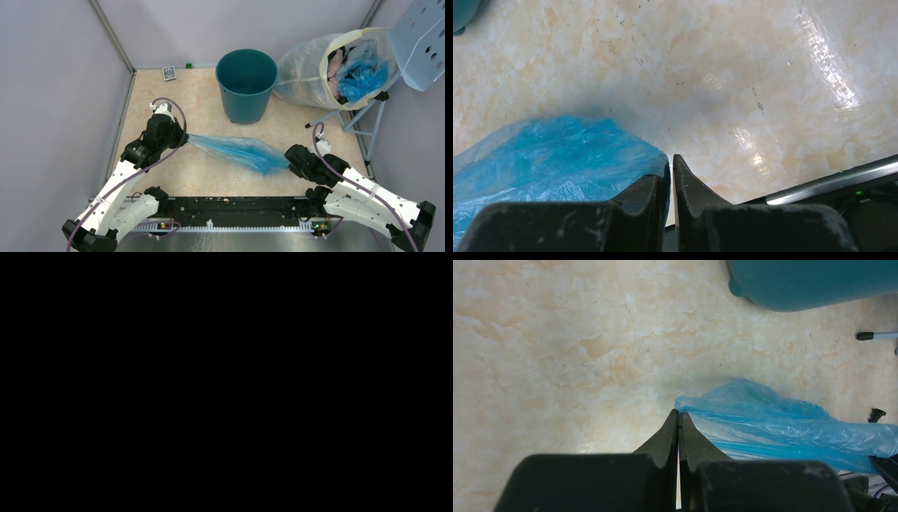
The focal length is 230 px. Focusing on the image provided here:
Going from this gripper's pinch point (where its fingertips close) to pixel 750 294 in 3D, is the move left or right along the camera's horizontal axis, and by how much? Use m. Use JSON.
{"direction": "right", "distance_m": 0.107}

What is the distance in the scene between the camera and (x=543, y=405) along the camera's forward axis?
0.274 metres

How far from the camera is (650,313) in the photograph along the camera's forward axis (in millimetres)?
319

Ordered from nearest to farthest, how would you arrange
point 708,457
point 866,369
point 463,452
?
point 708,457 → point 463,452 → point 866,369

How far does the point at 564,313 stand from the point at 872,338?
1.996 feet

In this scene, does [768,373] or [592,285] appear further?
[768,373]

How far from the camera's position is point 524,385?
0.265 m

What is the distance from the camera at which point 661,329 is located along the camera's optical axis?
0.328m

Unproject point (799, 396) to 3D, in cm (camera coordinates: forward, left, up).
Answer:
(45.0, -24.1, -2.0)

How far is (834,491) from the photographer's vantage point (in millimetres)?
31

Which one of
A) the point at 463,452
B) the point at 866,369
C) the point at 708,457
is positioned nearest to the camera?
the point at 708,457

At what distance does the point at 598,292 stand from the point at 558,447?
0.202m

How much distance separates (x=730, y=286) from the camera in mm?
365

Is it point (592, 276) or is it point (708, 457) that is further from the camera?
point (592, 276)

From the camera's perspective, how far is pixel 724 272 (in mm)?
363

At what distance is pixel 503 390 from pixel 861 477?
726mm

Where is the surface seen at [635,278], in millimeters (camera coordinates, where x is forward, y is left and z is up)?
(307, 60, 147)

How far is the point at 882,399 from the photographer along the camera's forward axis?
1.877ft

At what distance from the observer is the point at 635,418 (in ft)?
1.051

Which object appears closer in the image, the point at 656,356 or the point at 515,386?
the point at 515,386

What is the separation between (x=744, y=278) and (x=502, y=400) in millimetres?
348

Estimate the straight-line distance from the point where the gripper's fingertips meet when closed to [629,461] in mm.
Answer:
116

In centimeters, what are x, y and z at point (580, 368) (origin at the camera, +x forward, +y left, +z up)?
(28.8, 12.6, 2.2)

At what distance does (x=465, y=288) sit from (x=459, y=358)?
74 mm

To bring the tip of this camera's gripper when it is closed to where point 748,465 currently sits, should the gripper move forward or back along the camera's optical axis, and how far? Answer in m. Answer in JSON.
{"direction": "back", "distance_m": 0.116}

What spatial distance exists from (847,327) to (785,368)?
211 mm

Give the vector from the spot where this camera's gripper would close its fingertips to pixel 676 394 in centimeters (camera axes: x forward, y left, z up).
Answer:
(19.4, 0.4, 0.6)
